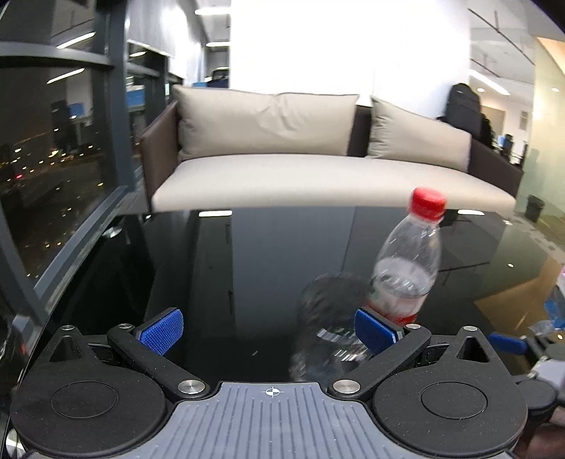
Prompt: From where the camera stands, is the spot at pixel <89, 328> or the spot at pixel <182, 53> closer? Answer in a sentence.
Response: Comparing the spot at pixel <89, 328> with the spot at pixel <182, 53>, the nearer to the camera is the spot at pixel <89, 328>.

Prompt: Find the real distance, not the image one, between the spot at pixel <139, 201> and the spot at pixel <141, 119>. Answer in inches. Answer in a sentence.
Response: The distance of the spot at pixel <139, 201> from the spot at pixel <141, 119> is about 39.6 in.

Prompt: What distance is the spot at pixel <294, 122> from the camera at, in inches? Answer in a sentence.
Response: From the viewpoint of this photo, the spot at pixel <294, 122> is 45.7 in away.

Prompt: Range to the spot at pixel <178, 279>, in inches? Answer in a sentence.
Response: From where the picture was taken, the spot at pixel <178, 279> is about 14.3 in away.

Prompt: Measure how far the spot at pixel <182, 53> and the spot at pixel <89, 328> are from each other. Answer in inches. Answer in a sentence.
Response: The segment joining the spot at pixel <182, 53> and the spot at pixel <89, 328> has a length of 124.4 in.

